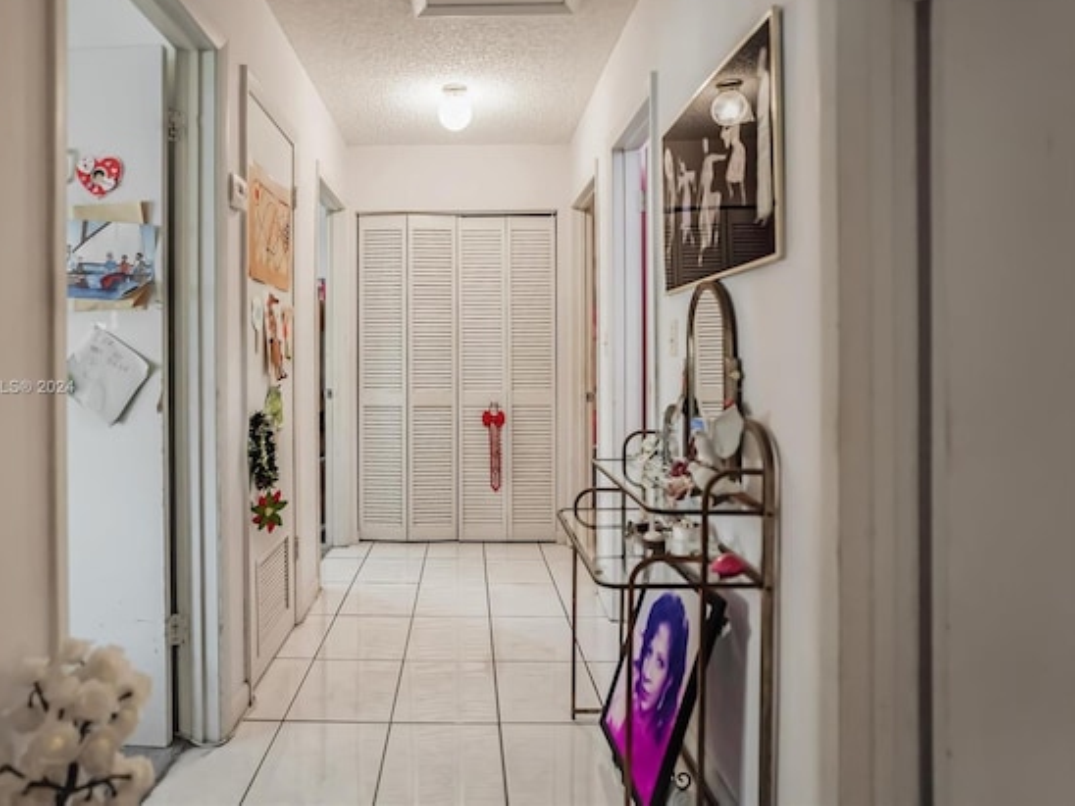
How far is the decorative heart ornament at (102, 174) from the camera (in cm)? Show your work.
Opposite edges: (74, 174), (123, 174)
True size ≈ 14.8 cm
Apparent size = 123 - 74 = 49 px
Focal length ≈ 740 px
Distance = focal length · true size / apparent size = 740 · 14.8 / 49 = 223.5 cm
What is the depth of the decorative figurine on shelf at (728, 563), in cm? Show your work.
Opposite edges: (709, 566), (747, 566)
True size ≈ 8.4 cm
Apparent size = 747 - 709 = 38 px
Distance = focal length · true size / apparent size = 740 · 8.4 / 38 = 163.6 cm
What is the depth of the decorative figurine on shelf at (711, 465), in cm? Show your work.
Opposite edges: (695, 433), (739, 493)
True size ≈ 17.8 cm
Apparent size = √((739 - 695)² + (493 - 433)²) = 74 px
Distance = focal length · true size / apparent size = 740 · 17.8 / 74 = 178.0 cm
